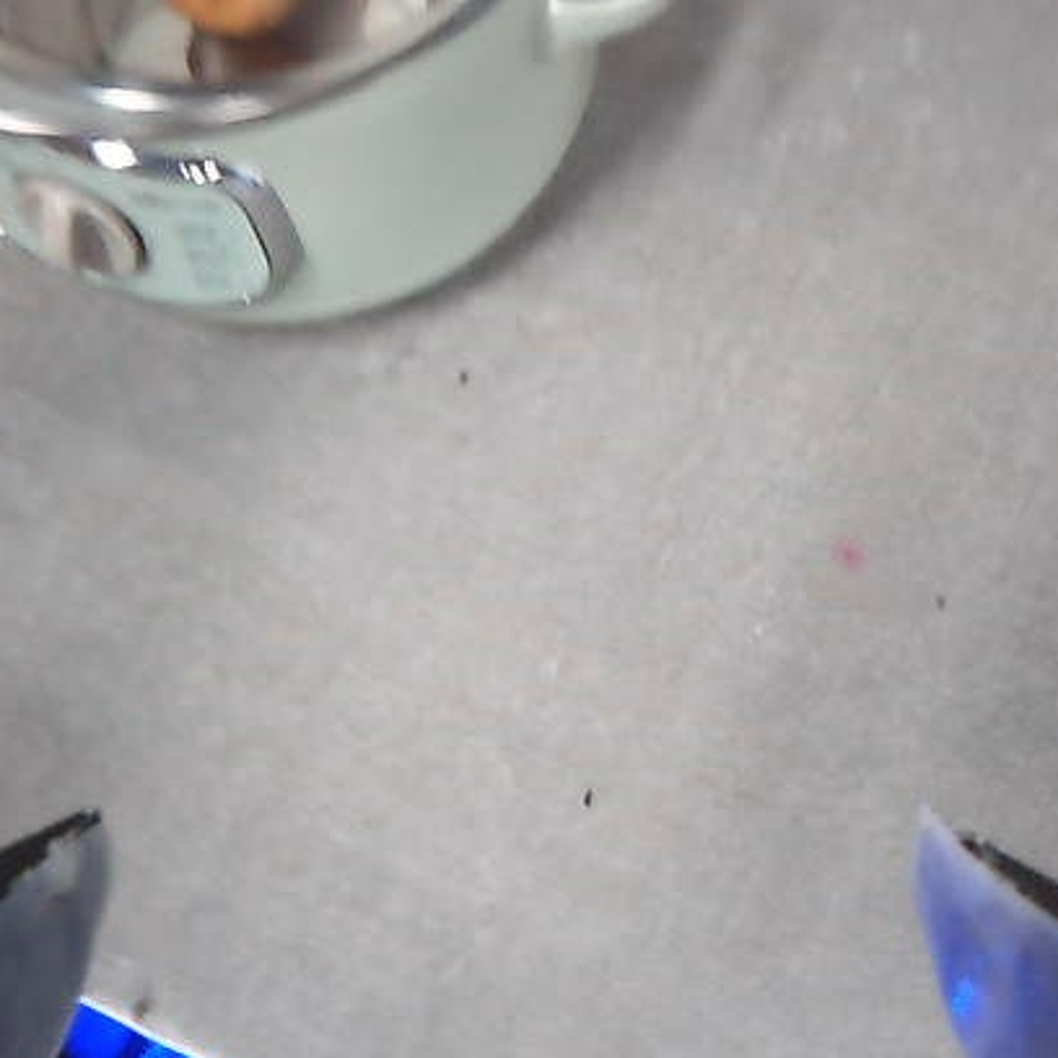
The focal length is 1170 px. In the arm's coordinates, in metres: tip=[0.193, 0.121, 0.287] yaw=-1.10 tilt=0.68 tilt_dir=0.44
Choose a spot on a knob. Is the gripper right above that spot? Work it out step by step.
Knob: pixel (81, 234)
Going straight down, the gripper lands at: (505, 944)
Offset right in the image ≈ -0.133 m
Offset up in the image ≈ 0.204 m
Image right, in the arm's axes = (cos(yaw), sin(yaw)) = (cos(-1.10), sin(-1.10)) = (0.454, -0.891)
Image up, in the arm's axes = (-sin(yaw), cos(yaw)) = (0.891, 0.454)
Move = offset right × image right + offset up × image up = -0.133 × (0.454, -0.891) + 0.204 × (0.891, 0.454) = (0.121, 0.211) m
New position = tip + move = (0.193, 0.121) + (0.121, 0.211) = (0.314, 0.332) m
Distance to move = √(0.121² + 0.211²) = 0.243 m
Lined up (within 0.02 m)? 0.243 ≥ 0.02, so no
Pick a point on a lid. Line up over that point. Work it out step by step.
Lid: pixel (16, 66)
Going straight down, the gripper lands at: (505, 944)
Offset right in the image ≈ -0.139 m
Offset up in the image ≈ 0.225 m
Image right, in the arm's axes = (cos(yaw), sin(yaw)) = (cos(-1.10), sin(-1.10)) = (0.454, -0.891)
Image up, in the arm's axes = (-sin(yaw), cos(yaw)) = (0.891, 0.454)
Move = offset right × image right + offset up × image up = -0.139 × (0.454, -0.891) + 0.225 × (0.891, 0.454) = (0.137, 0.226) m
New position = tip + move = (0.193, 0.121) + (0.137, 0.226) = (0.330, 0.347) m
Distance to move = √(0.137² + 0.226²) = 0.264 m
Lined up before the move (within 0.02 m)? 0.264 ≥ 0.02, so no
